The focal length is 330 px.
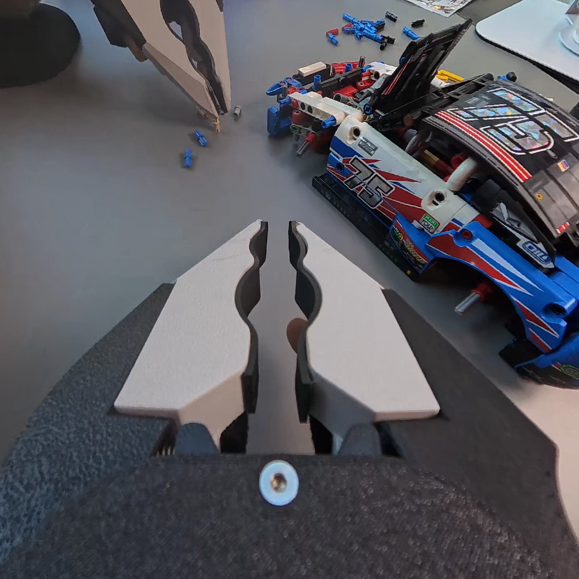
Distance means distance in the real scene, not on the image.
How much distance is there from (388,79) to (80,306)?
21.6 cm

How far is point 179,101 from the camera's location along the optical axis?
0.862ft

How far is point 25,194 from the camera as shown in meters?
0.210

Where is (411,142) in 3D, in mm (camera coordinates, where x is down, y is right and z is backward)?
(-84, 68, -177)

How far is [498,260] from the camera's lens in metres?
0.155

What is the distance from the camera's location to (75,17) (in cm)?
31.4

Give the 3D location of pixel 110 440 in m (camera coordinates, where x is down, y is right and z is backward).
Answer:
(0.026, -0.032, -0.061)

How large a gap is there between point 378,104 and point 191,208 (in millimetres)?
137

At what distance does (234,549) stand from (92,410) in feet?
0.122

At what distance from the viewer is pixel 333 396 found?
0.235ft

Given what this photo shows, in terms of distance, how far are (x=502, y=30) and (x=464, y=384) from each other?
461 mm

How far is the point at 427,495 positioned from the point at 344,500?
0.041 feet

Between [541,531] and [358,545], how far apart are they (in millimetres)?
28

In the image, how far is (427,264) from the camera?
0.183 meters

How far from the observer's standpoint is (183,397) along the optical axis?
6.8 centimetres

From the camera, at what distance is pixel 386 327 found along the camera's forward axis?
0.084 metres

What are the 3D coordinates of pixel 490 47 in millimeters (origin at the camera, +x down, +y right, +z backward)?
(-265, 217, -331)

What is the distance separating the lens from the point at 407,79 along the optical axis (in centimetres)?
18.1
